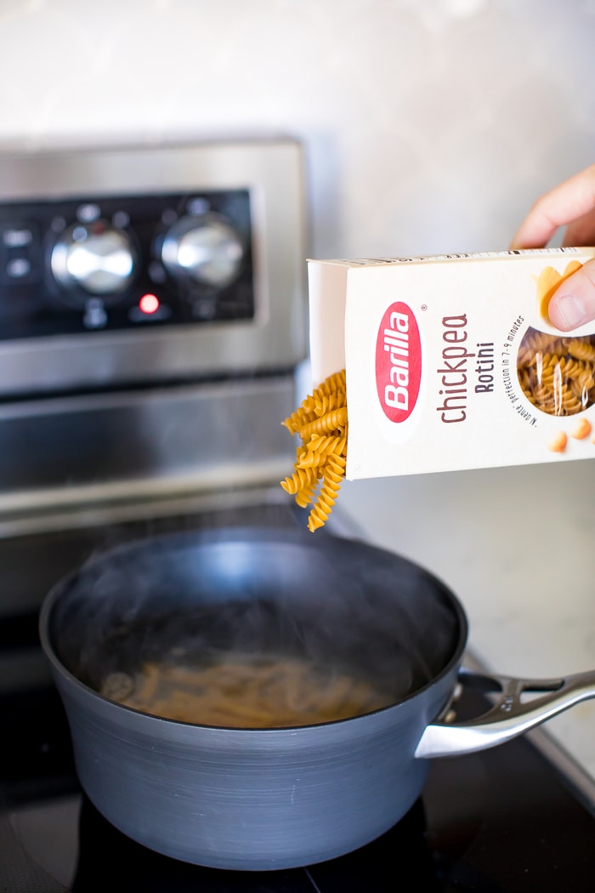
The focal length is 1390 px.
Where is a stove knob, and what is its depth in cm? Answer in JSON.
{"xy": [93, 259], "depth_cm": 85.7}
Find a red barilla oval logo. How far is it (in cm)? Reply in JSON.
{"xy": [398, 361], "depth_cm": 60.8}
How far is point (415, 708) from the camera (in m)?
0.613
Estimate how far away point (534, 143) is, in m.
0.993
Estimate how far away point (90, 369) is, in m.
0.892
